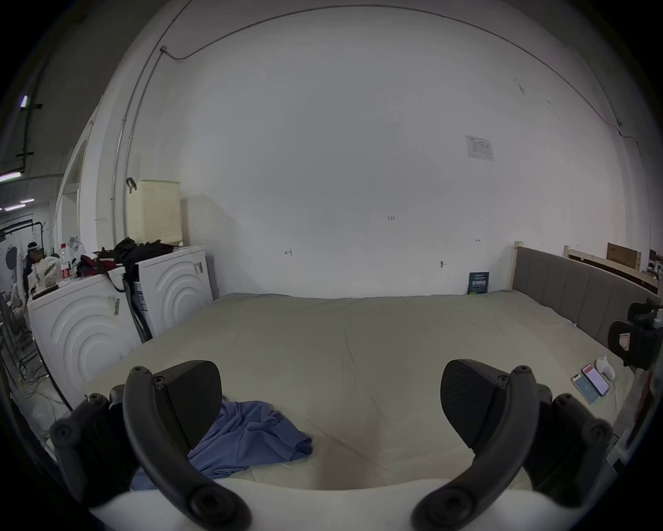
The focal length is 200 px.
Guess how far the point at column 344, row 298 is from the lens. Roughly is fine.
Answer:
114 cm from the camera.
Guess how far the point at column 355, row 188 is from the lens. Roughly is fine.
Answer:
110 cm from the camera.
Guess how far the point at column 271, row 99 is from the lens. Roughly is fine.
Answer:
102 cm from the camera.
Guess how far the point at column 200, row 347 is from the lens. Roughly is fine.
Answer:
62 cm from the camera.
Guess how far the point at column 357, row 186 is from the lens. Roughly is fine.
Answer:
109 cm from the camera.
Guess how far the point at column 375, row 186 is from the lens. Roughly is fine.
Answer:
108 cm from the camera.
